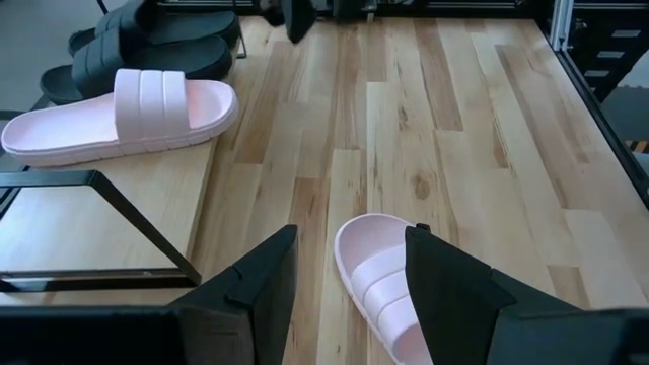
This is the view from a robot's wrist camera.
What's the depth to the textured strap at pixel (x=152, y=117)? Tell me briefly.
The camera is 34.5 centimetres from the textured strap at pixel (x=152, y=117).
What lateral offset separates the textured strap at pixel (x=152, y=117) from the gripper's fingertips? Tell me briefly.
Roughly 19.5 centimetres to the left for the textured strap at pixel (x=152, y=117).
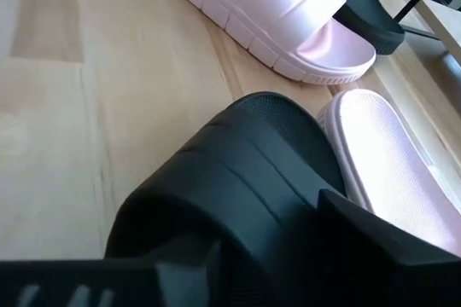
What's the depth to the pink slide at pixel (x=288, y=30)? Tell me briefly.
The camera is 19.2 centimetres from the pink slide at pixel (x=288, y=30).
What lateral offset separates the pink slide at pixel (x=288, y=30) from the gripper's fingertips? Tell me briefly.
Roughly 1.0 centimetres to the right for the pink slide at pixel (x=288, y=30).
